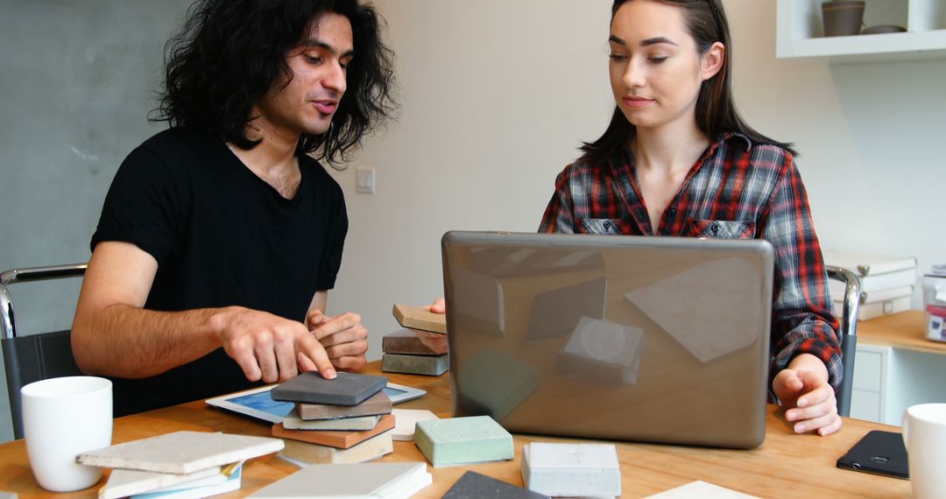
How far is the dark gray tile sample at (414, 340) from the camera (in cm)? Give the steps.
Edges: (382, 340), (447, 344)
Real size ≈ 11.2 cm
Apparent size = √((447 − 382)² + (344 − 340)²) = 65 px
Focal length ≈ 870 px
Depth = focal length × real size ÷ apparent size = 870 × 11.2 ÷ 65 = 149.9 cm
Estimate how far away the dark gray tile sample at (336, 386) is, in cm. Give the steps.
Edges: (274, 386), (381, 391)
Real size ≈ 12.5 cm
Apparent size = √((381 − 274)² + (391 − 386)²) = 107 px
Depth = focal length × real size ÷ apparent size = 870 × 12.5 ÷ 107 = 101.6 cm
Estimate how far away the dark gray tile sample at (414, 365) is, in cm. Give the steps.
Edges: (381, 364), (448, 365)
Real size ≈ 11.4 cm
Apparent size = √((448 − 381)² + (365 − 364)²) = 67 px
Depth = focal length × real size ÷ apparent size = 870 × 11.4 ÷ 67 = 148.0 cm
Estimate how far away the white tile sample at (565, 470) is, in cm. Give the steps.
Edges: (521, 471), (621, 473)
Real size ≈ 10.6 cm
Apparent size = √((621 − 521)² + (473 − 471)²) = 100 px
Depth = focal length × real size ÷ apparent size = 870 × 10.6 ÷ 100 = 92.2 cm
